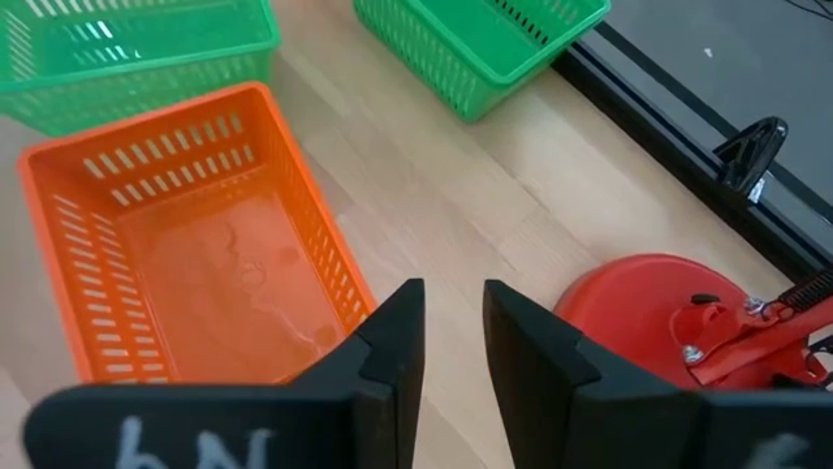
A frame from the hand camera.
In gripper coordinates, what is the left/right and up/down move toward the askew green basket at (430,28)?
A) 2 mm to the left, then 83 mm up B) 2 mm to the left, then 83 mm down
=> A
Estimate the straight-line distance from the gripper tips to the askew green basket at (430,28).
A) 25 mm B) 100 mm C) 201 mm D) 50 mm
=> C
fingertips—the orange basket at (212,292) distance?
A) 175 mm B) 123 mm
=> A
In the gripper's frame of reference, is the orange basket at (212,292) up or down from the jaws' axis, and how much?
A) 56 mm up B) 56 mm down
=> B
